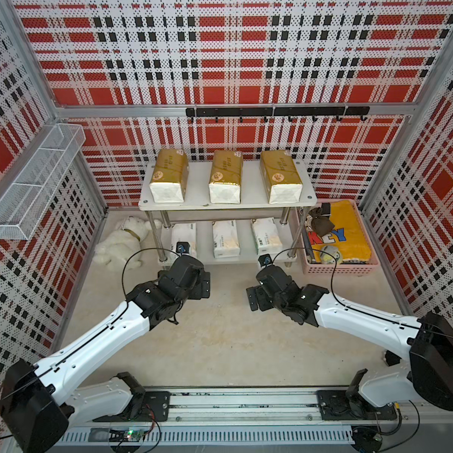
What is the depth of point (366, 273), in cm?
99.2
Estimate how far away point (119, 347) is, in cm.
49.1
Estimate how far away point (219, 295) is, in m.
0.971
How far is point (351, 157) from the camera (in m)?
1.095
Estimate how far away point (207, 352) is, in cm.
84.5
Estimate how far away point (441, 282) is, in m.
0.851
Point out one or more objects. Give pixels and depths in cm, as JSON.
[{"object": "brown plush toy in basket", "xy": [321, 225], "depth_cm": 104.4}, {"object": "yellow printed cloth", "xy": [348, 234], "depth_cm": 103.4}, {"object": "pink plastic basket", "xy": [334, 240], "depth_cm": 102.3}, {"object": "white wire mesh basket", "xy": [30, 193], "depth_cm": 74.7}]
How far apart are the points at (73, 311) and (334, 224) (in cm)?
99.6
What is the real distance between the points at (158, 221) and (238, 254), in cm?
35.0
